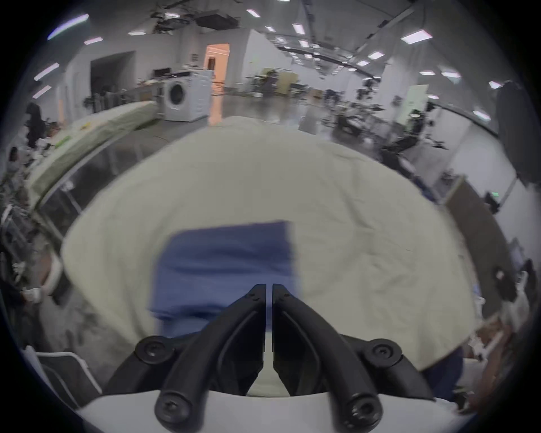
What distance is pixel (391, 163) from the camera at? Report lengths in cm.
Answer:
205.1cm
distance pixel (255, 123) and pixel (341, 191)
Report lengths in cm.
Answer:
70.2cm
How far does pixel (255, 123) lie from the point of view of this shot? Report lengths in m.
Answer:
0.889m
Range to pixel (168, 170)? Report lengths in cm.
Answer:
42.8cm
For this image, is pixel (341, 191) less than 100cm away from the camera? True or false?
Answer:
True
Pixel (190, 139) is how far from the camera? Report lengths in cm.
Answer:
60.1cm
